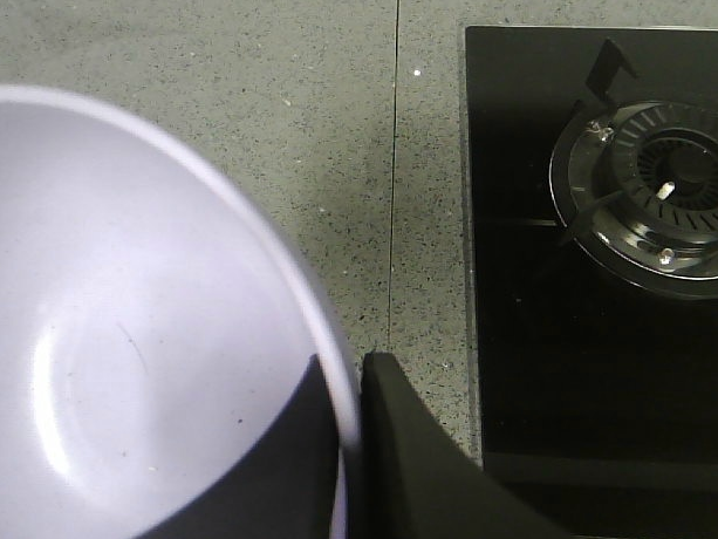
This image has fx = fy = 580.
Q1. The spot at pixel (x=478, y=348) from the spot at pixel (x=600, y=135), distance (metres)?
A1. 0.199

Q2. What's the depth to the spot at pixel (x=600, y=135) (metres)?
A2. 0.445

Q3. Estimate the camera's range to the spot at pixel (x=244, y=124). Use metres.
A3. 0.468

